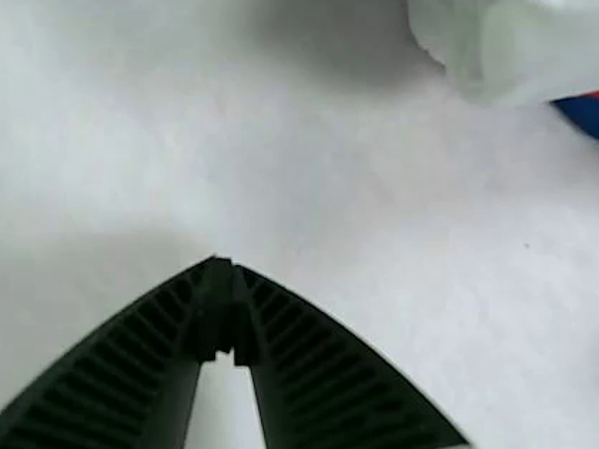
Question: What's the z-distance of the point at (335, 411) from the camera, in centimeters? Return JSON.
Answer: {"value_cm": 9.0}

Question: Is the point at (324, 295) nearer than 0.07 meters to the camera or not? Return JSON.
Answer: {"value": false}

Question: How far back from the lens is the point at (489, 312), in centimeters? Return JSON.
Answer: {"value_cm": 14.4}

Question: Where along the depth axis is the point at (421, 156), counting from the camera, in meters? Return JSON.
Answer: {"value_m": 0.146}

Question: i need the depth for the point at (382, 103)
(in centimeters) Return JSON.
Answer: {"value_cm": 14.6}

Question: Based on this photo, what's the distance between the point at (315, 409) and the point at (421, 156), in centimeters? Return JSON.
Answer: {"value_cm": 7.4}

